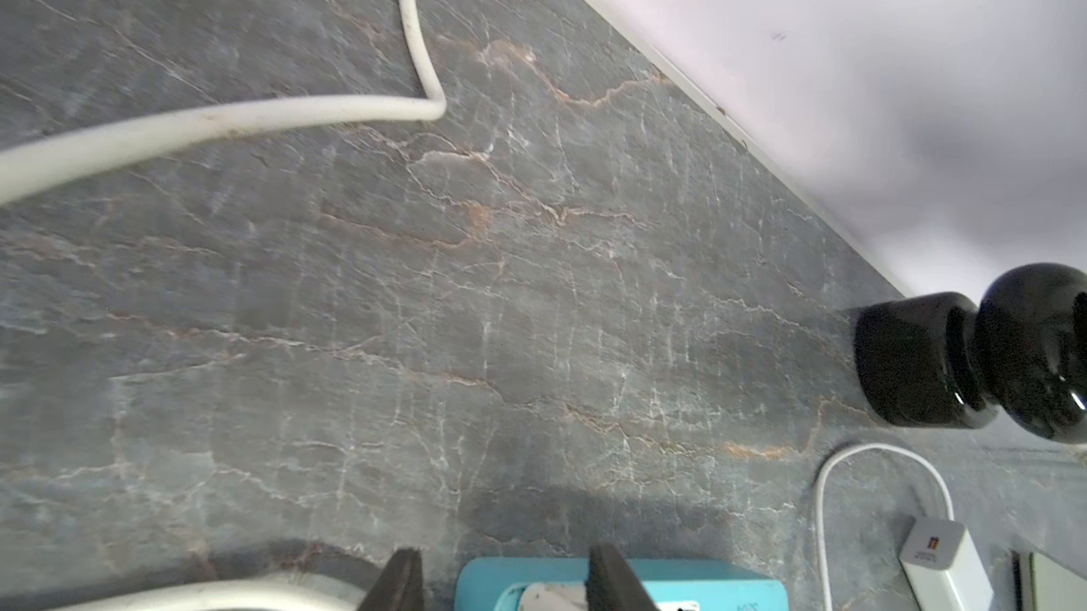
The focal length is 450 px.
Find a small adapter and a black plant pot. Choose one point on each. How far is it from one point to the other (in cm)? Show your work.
Small adapter: pixel (947, 575), depth: about 29.9 cm
Black plant pot: pixel (929, 347), depth: about 30.2 cm
Offset across the image: about 14.2 cm
Depth offset = 30.2 - 29.9 = 0.3 cm
Total distance = sqrt(offset across the image^2 + depth offset^2) = sqrt(14.2^2 + 0.3^2) = 14.2 cm
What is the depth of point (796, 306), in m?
0.315
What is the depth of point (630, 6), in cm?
28.6
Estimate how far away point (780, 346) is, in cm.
29.8
